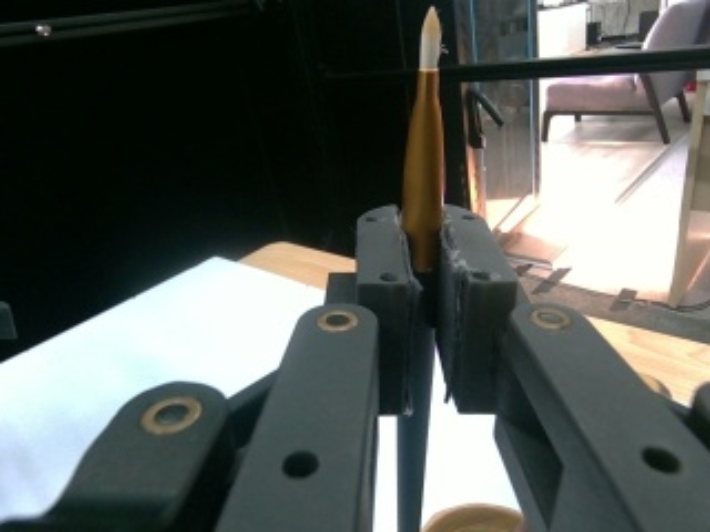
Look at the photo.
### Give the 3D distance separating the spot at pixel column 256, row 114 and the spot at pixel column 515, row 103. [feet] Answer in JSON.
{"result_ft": 3.1}

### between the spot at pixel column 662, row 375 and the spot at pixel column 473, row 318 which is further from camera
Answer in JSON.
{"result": "spot at pixel column 662, row 375"}

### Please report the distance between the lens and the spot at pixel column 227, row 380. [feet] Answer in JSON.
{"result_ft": 1.4}

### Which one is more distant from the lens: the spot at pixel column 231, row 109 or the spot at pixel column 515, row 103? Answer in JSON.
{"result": "spot at pixel column 515, row 103"}

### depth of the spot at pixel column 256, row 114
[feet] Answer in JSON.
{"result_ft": 5.0}

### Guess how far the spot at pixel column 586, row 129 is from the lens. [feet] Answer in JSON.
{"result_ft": 10.9}

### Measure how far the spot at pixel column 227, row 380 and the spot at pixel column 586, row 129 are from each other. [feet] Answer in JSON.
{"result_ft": 11.7}

